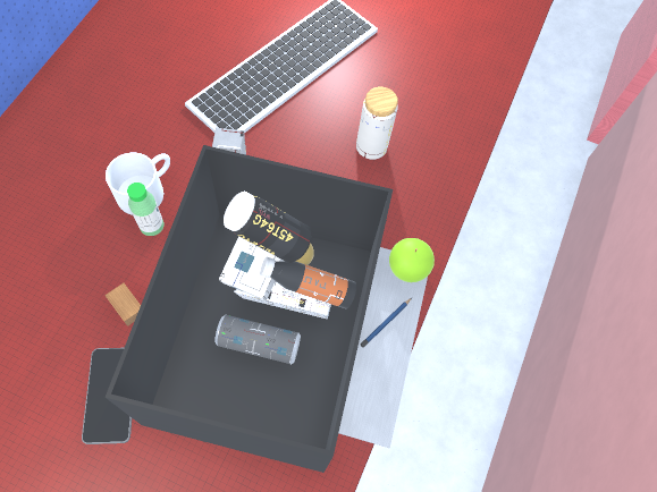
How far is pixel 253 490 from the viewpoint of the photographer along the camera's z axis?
0.955 metres

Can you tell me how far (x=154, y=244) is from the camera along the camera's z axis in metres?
1.122

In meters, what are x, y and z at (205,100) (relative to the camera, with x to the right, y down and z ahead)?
(-0.246, -0.293, 1.248)

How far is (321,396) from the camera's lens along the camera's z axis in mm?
1019

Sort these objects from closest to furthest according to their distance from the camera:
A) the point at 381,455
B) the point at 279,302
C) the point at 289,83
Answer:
the point at 279,302, the point at 289,83, the point at 381,455

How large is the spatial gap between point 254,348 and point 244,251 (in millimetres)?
162

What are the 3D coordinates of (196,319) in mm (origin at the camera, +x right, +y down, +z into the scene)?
(-226, 126, 1062)

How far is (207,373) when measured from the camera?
1023 millimetres

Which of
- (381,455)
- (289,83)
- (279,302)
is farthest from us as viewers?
(381,455)

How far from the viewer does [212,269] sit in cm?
110.3

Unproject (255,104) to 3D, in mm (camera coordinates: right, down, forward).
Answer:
(-146, -284, 1250)

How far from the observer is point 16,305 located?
1.057 m

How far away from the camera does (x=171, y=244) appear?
2.940 ft

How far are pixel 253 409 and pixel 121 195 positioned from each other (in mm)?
435

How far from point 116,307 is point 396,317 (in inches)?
18.90

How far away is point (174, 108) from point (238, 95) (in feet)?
0.436

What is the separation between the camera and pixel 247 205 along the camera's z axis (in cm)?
86.4

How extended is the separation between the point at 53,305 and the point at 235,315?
0.313m

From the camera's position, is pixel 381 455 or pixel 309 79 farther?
pixel 381 455

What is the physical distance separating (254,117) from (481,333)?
3.155 feet

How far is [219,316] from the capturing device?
1066mm
